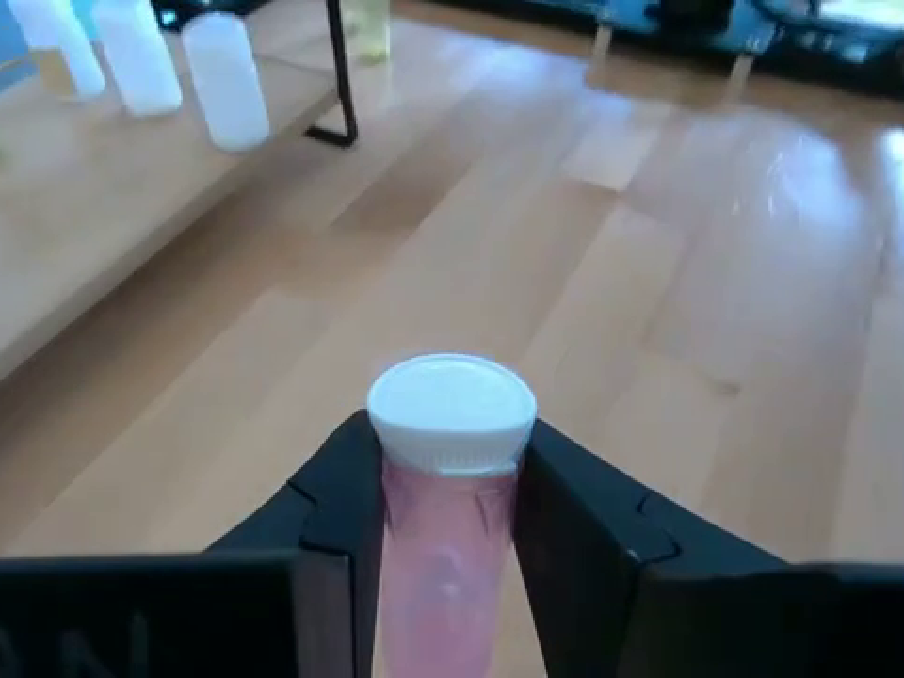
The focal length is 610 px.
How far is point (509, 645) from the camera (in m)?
0.22
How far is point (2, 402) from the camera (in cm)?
29.3
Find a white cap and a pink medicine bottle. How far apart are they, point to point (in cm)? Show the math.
White cap: at (451, 415), depth: about 9.2 cm
Pink medicine bottle: at (447, 547), depth: about 9.4 cm
Gap in the image plane: about 2.1 cm
Depth gap = 9.4 - 9.2 = 0.2 cm
Straight-line distance = sqrt(gap in the image plane^2 + depth gap^2) = sqrt(2.1^2 + 0.2^2) = 2.1 cm
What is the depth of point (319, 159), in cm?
41.2
